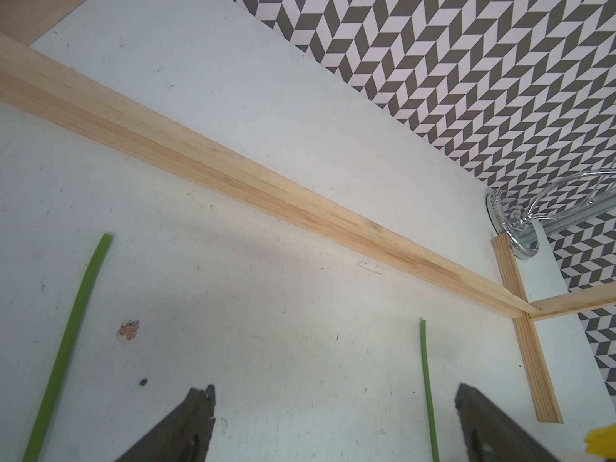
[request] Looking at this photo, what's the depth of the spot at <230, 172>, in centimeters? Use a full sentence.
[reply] The spot at <230, 172> sits 20.0 centimeters from the camera.
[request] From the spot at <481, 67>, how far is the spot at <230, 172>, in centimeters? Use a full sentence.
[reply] The actual distance between the spot at <481, 67> and the spot at <230, 172> is close to 41.6 centimeters.
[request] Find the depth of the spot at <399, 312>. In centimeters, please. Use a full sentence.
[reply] The distance from the camera to the spot at <399, 312> is 27.1 centimeters.
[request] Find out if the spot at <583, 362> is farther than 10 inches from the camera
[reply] Yes
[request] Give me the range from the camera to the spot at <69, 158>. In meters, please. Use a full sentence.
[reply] The estimated depth of the spot at <69, 158> from the camera is 0.182 meters.
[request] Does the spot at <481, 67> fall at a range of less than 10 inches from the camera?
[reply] No
